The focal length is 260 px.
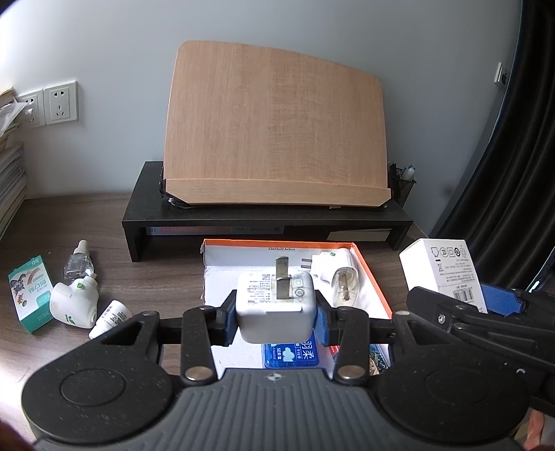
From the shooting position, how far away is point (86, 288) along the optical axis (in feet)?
0.799

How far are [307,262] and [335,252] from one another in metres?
0.044

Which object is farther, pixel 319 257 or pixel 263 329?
pixel 319 257

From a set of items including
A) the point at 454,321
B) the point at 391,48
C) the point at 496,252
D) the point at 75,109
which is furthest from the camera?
the point at 496,252

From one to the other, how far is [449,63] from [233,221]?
2.199 feet

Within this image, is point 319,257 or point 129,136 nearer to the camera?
point 319,257

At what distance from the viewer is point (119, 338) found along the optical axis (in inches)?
2.87

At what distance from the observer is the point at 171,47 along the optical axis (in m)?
0.335

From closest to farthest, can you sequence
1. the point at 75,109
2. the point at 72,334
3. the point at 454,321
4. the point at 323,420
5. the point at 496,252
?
the point at 323,420
the point at 454,321
the point at 72,334
the point at 75,109
the point at 496,252

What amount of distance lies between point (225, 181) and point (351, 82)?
0.303 metres

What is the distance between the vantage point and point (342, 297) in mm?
328

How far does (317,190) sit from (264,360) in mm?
254

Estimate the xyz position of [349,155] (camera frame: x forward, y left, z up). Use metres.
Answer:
(0.417, -0.124, 0.139)

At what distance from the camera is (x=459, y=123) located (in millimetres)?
576

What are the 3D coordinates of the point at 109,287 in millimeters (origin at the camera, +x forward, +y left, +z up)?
(298, 230, -69)

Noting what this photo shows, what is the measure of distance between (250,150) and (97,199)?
0.342 meters

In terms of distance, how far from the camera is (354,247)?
38.6 cm

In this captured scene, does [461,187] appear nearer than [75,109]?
No

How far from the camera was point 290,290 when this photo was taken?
0.121 meters

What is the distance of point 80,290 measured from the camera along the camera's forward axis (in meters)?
0.235

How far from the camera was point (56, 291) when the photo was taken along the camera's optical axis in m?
0.211

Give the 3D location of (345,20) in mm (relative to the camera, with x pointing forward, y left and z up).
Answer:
(362, -135, 423)

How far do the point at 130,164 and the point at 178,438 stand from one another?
0.531m
